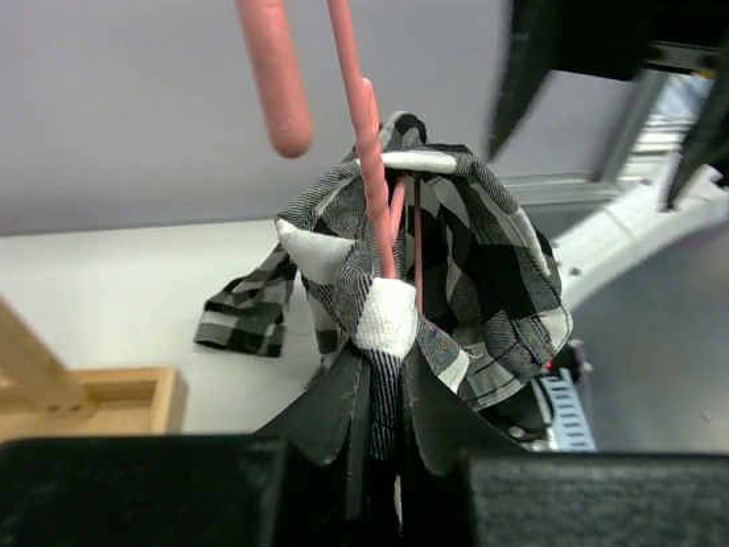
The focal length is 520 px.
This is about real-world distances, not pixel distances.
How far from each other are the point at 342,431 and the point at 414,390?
24 mm

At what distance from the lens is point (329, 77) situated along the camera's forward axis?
2.090 ft

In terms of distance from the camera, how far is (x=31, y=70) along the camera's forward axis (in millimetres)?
599

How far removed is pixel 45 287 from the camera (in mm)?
679

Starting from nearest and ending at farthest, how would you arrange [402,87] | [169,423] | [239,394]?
[169,423] < [239,394] < [402,87]

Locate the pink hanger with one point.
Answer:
(346, 42)

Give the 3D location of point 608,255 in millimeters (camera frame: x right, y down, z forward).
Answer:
(220, -16, 457)

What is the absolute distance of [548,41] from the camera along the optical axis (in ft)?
0.732

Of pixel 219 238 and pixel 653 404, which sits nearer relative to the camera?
pixel 653 404

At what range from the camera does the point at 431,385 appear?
0.336 feet

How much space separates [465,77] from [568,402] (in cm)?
41.6

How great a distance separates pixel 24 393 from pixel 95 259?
0.237 m

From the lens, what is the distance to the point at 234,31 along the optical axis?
22.95 inches

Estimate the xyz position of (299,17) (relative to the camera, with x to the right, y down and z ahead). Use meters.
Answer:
(-0.073, -0.285, 0.578)

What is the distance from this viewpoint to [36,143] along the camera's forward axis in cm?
67.3

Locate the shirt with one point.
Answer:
(478, 267)

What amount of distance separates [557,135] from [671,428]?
0.425 meters

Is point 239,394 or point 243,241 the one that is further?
point 243,241

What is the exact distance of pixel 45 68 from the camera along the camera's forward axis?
0.599 metres
